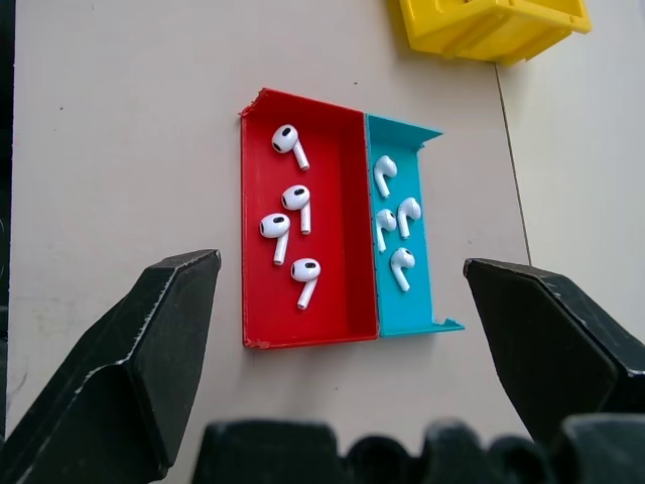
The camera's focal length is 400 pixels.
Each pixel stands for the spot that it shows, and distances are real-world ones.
Distance of the spot at column 30, row 243 relative to the spot at column 546, row 433? Reply in plain English.
=> Between the spot at column 546, row 433 and the spot at column 30, row 243, the distance is 8.5 inches.
how about the spot at column 337, row 216, is it farther than 20 inches from the camera
(yes/no)
=> no
For this image, determine the depth of the spot at column 175, row 307. Reply in plain English.
=> The distance from the camera to the spot at column 175, row 307 is 2.9 inches.
What distance is the spot at column 499, row 111 from the camera at? Reply in plain English.
=> Relative to the camera, the spot at column 499, row 111 sits at a depth of 15.4 inches.
